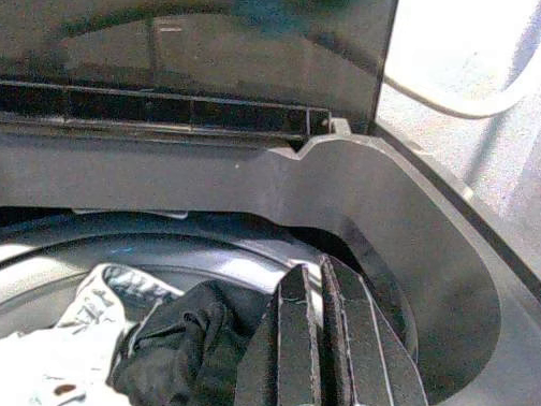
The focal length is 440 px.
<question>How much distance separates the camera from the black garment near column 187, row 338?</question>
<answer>Around 35.5cm.</answer>
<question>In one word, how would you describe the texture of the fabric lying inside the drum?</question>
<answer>Crumpled</answer>
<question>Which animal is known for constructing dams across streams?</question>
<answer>The beaver</answer>
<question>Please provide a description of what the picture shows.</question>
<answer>A dark gripper reaches into the open top of a washing machine that contains pale and black fabric.</answer>
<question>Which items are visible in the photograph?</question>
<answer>Washing machine, clothes, gripper, pale hose</answer>
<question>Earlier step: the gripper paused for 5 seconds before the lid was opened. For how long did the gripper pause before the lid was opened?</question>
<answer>The gripper paused for 5 seconds.</answer>
